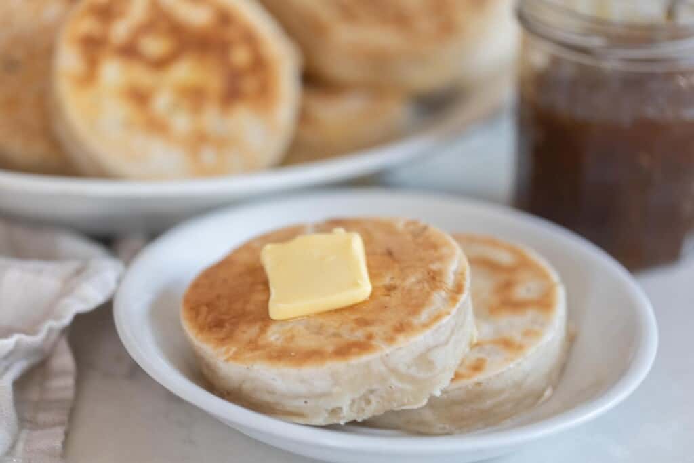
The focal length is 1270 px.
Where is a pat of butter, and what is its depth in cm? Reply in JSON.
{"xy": [316, 274], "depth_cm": 38.5}
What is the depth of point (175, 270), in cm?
44.4
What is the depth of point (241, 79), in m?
0.508
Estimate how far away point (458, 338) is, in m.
0.374
